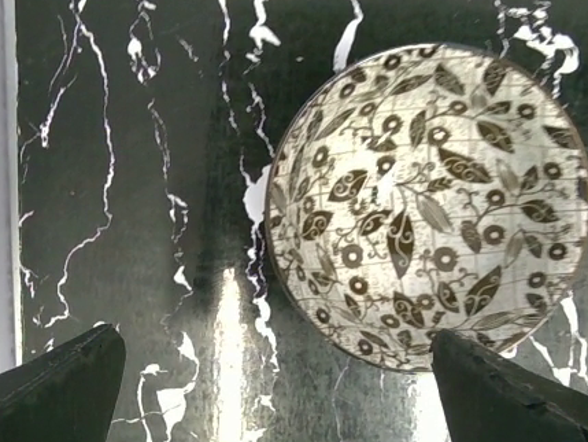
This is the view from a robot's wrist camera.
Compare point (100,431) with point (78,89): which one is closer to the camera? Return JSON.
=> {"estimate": "point (100,431)"}
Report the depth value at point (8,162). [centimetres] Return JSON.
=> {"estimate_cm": 24.5}
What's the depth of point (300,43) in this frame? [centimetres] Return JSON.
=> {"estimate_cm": 24.4}
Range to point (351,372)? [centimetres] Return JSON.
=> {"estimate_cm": 25.2}
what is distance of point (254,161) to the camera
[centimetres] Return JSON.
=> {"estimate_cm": 24.6}
